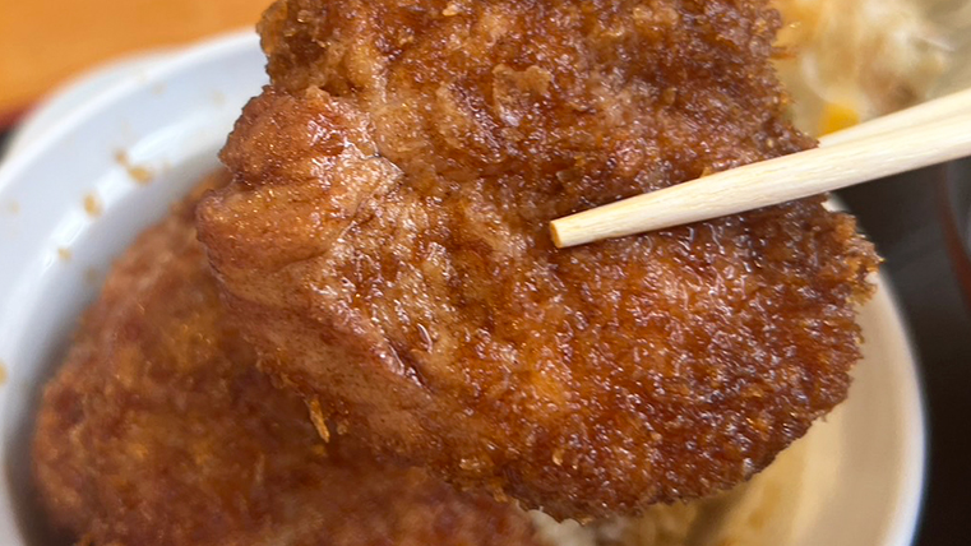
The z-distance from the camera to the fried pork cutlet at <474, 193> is 8.5 in.
